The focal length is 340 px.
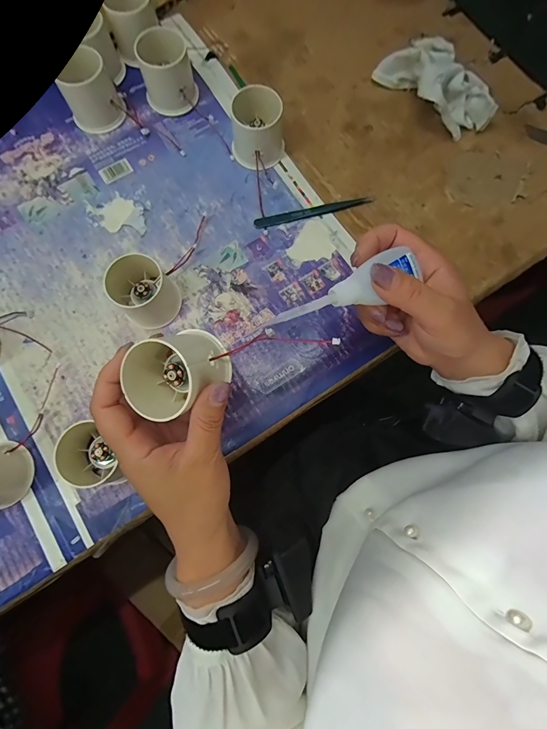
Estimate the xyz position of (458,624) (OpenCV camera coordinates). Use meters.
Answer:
(0.101, 0.142, 0.187)

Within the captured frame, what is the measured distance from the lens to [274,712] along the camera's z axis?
233 millimetres

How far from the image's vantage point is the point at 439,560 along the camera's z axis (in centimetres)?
21.1

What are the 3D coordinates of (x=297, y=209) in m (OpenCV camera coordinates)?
(0.025, -0.165, 0.365)

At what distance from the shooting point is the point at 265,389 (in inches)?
12.74

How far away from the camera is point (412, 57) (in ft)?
1.186

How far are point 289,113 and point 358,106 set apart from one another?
0.080m

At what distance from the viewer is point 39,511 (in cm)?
29.8

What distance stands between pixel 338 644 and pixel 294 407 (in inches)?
6.87

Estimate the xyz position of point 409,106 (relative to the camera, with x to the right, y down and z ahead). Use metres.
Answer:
(0.156, -0.297, 0.394)

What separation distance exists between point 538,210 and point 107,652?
1.037 m

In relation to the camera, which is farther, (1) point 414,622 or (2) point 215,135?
(2) point 215,135

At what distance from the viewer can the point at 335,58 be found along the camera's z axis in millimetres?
402

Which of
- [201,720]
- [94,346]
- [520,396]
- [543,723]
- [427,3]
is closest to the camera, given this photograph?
[543,723]

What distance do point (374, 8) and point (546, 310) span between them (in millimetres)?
1480

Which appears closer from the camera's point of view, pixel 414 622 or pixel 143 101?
pixel 414 622

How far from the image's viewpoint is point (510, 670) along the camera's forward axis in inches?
6.26

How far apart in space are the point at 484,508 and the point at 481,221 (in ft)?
0.967

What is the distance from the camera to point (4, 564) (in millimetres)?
290

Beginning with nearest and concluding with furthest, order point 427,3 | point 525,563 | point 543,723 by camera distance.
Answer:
point 543,723 < point 525,563 < point 427,3

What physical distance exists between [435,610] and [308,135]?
443 millimetres

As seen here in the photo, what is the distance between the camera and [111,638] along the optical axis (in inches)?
28.47
